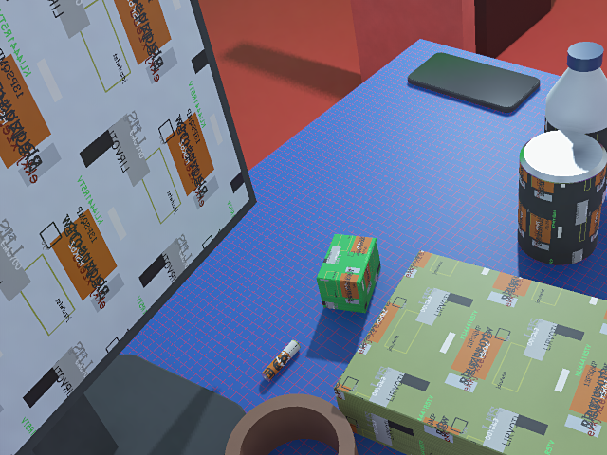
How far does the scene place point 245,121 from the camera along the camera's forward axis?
8.285 feet

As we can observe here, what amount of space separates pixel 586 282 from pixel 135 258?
1.340 ft

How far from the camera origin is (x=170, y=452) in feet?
2.018

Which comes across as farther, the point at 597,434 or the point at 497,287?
the point at 497,287

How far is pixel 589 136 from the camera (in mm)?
661

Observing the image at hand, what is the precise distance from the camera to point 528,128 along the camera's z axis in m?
0.863

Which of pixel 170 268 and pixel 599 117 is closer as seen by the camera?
pixel 170 268

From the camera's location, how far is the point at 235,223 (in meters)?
0.672

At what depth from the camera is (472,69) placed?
960 millimetres

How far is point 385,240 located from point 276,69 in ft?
6.809

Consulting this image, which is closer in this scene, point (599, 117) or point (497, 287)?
point (497, 287)

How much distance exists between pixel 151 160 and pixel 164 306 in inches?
9.40

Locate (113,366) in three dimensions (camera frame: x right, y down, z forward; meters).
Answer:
(-0.179, 0.131, 0.696)

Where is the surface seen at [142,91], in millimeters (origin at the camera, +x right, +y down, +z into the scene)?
(-116, -98, 533)

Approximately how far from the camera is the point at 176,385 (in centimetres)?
66.6

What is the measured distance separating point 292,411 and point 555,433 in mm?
198

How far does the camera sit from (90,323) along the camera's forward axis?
548 millimetres
